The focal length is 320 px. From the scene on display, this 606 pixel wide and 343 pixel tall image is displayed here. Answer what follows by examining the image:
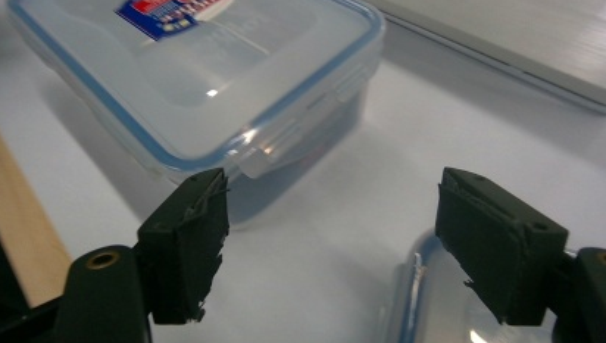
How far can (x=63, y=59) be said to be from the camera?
0.524ft

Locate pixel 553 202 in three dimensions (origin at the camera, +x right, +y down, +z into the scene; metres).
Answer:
(0.131, 0.016, 0.165)

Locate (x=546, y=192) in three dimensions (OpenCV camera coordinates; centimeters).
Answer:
(13.0, 1.1, 16.8)

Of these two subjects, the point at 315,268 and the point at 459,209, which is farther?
the point at 315,268

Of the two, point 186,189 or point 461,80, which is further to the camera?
point 461,80

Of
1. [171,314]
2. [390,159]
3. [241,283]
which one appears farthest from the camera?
[390,159]

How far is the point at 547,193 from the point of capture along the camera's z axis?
16.8cm

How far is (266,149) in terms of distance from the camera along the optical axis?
0.141m

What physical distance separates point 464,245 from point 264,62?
0.122m

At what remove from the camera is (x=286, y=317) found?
0.147 m

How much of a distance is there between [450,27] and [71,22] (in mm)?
239

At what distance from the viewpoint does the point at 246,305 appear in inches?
5.93

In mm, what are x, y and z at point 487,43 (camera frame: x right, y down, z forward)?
(124, -86, 212)

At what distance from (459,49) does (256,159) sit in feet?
0.585

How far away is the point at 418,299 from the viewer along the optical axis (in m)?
0.147

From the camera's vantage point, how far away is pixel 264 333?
0.144 meters

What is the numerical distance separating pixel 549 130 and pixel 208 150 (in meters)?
0.195

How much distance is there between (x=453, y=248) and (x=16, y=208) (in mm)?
254

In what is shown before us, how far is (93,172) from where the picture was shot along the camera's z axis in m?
0.198

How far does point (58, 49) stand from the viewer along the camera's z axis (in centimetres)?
16.5

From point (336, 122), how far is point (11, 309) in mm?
214

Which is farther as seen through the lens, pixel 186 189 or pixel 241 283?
pixel 241 283

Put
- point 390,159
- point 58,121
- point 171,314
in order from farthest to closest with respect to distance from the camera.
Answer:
point 58,121
point 390,159
point 171,314
